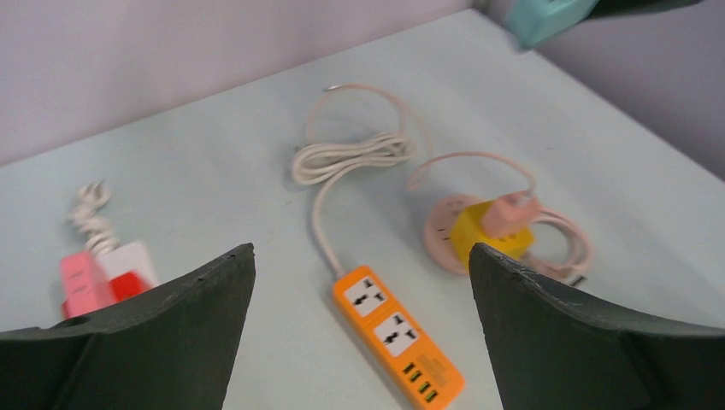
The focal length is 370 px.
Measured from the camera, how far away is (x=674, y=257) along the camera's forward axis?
1.576ft

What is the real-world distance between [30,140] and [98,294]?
36.3 centimetres

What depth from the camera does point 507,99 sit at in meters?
0.63

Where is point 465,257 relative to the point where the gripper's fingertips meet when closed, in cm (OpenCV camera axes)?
(11.3, 3.9, 25.9)

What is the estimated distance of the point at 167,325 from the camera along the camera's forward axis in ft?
0.28

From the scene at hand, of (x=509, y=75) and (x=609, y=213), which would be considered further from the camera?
(x=509, y=75)

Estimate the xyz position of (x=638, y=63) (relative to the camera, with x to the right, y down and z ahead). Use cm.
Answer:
(46.5, -24.2, 61.9)

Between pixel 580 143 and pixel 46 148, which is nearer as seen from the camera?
pixel 46 148

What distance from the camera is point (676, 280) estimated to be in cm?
46.2

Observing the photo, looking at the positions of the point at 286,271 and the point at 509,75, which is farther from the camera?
the point at 509,75

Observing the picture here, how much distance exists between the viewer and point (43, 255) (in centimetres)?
41.5

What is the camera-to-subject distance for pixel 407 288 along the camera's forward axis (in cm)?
42.8

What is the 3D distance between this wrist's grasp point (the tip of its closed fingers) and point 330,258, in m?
0.29

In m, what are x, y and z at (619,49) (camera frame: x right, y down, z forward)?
(0.443, -0.271, 0.634)

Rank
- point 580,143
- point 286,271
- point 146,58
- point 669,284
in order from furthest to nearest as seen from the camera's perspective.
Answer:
point 580,143, point 146,58, point 669,284, point 286,271

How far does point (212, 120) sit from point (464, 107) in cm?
40.2

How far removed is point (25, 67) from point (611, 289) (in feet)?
2.44

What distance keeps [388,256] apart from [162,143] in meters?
0.36

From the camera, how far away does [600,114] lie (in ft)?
2.07

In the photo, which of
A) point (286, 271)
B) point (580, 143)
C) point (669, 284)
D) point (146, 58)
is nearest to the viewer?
point (286, 271)

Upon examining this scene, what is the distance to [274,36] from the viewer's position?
0.58 m

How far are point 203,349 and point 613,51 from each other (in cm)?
78.8

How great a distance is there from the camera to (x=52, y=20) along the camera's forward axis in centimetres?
40.7

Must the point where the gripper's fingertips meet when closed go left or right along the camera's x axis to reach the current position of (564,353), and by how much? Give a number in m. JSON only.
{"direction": "right", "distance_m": 0.043}

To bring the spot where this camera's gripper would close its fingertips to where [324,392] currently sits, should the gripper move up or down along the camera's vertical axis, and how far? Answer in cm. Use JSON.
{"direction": "down", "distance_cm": 16.5}

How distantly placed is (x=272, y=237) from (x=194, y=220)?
100mm

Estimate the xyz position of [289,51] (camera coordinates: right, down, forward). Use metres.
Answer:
(-0.127, -0.259, 0.617)
